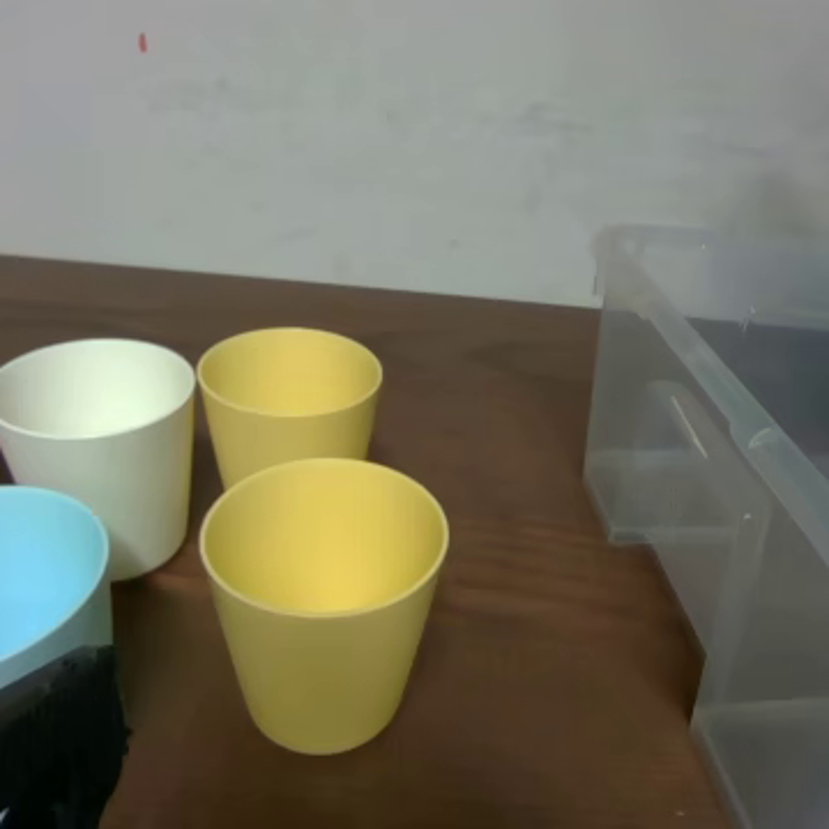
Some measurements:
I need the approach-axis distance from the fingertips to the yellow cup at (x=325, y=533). 15.5 centimeters
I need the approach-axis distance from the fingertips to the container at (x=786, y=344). 31.4 centimeters
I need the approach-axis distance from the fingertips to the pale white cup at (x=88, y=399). 22.4 centimeters
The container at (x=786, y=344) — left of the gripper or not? no
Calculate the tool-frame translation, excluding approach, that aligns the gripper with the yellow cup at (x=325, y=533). left by 5.1 centimeters, then down by 8.6 centimeters
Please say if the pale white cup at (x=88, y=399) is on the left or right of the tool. left
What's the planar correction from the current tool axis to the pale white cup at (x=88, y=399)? left by 16.4 centimeters, then down by 6.4 centimeters
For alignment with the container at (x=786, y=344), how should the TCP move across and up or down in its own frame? right by 17.5 centimeters, then down by 7.2 centimeters
